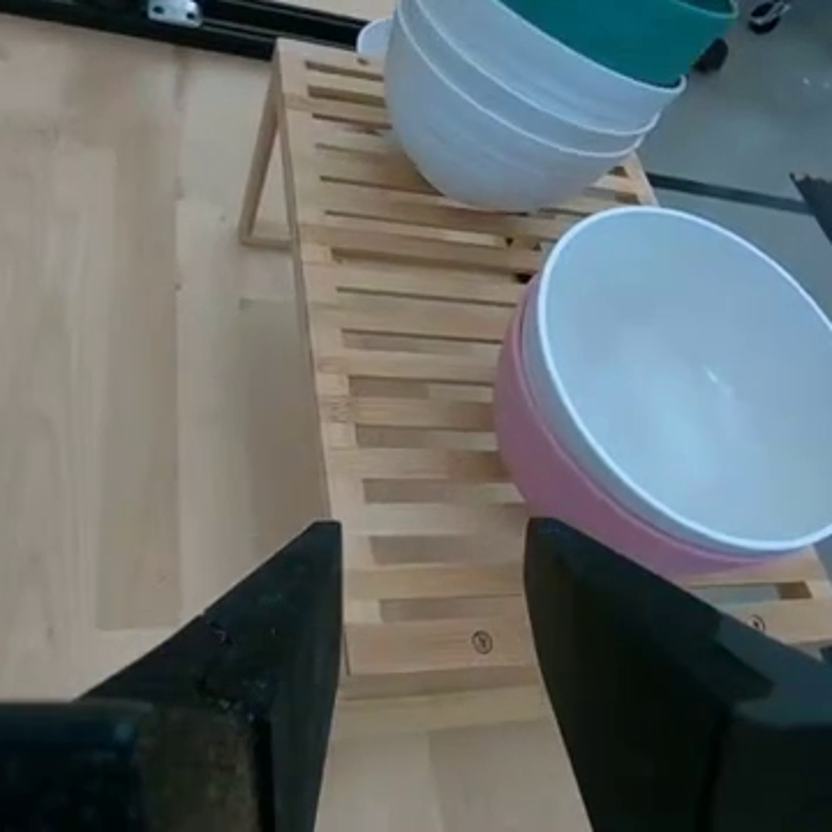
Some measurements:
finger alignment to the teal bowl @ (x=645, y=35): right: 113 millimeters, up: 99 millimeters
lateral correction for the pink bowl @ (x=565, y=495): right
the teal bowl @ (x=645, y=35) along-axis offset from fingertips: 266 millimeters
the pink bowl @ (x=565, y=495) distance along gripper axis: 153 millimeters
claw tip to the white bowl @ (x=696, y=389) distance: 269 millimeters
